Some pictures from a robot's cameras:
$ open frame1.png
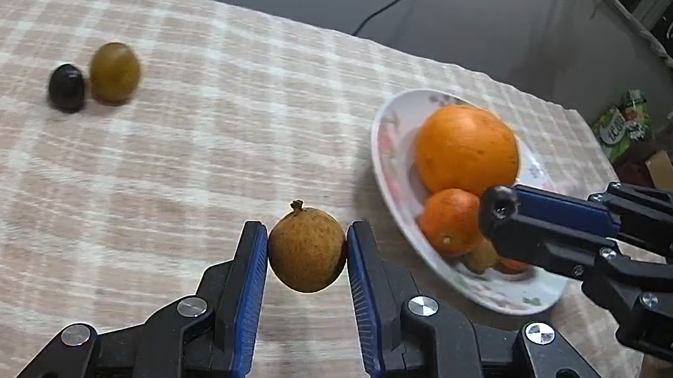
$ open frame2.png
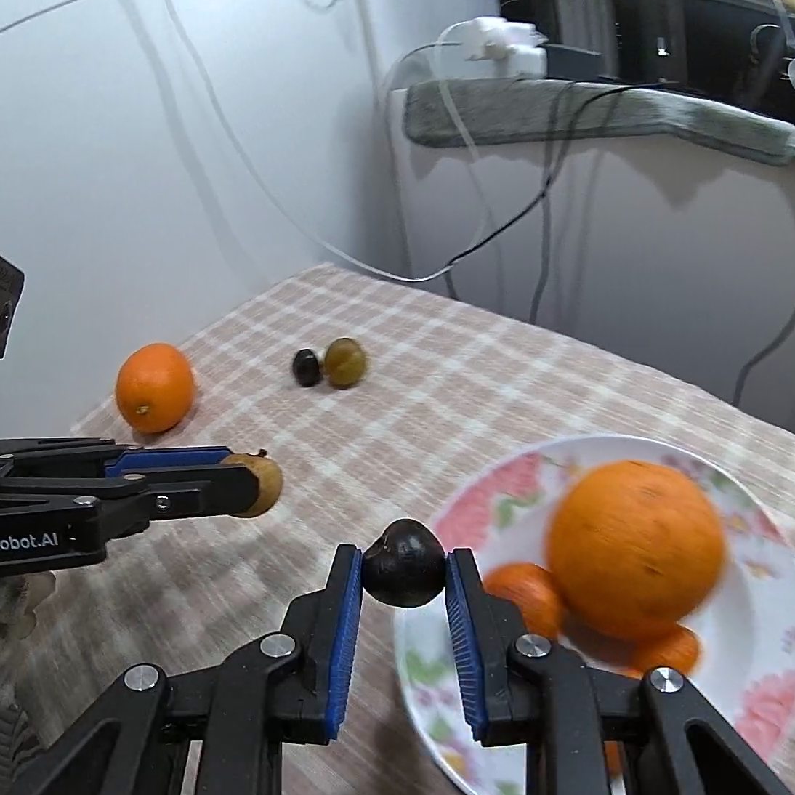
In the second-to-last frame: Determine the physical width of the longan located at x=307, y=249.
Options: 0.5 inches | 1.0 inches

1.0 inches

